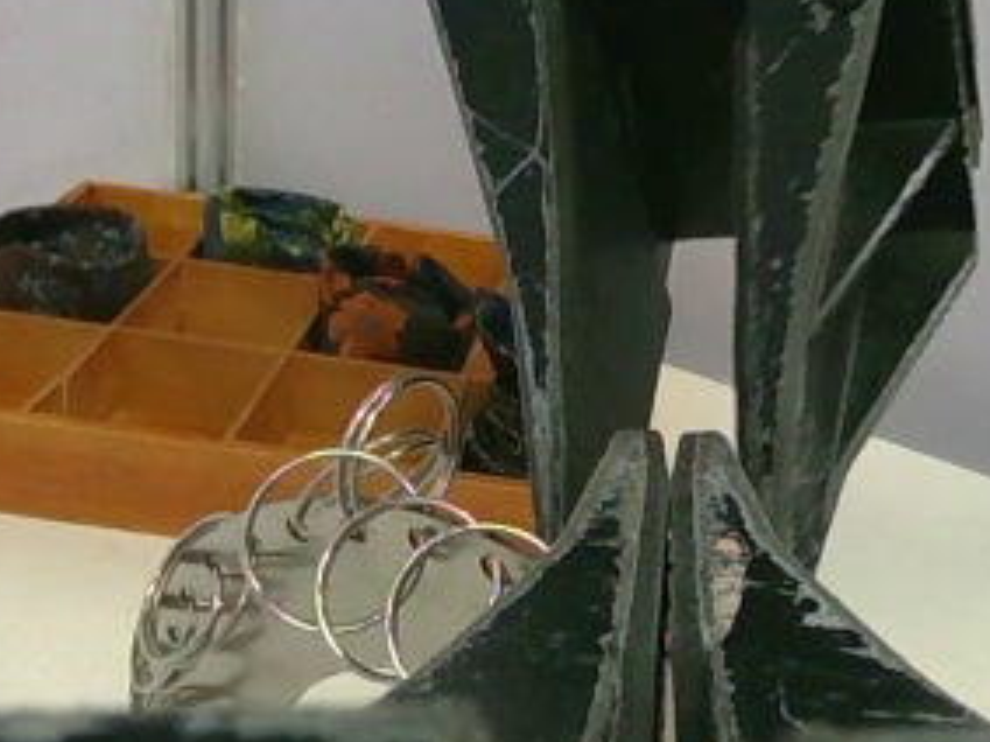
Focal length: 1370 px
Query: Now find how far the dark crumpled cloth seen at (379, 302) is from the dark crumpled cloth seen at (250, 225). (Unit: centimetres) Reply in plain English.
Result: Just about 11.2 cm.
